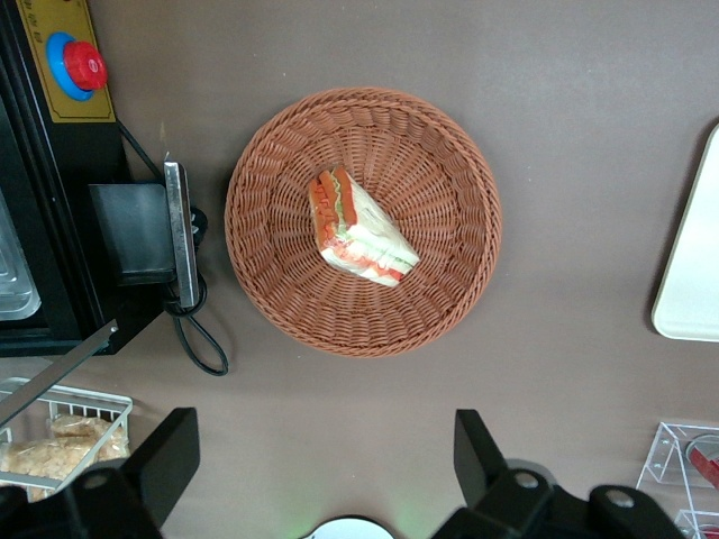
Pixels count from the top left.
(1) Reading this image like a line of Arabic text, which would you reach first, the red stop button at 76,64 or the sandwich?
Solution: The sandwich.
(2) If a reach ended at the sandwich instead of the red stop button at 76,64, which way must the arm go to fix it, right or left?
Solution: Left.
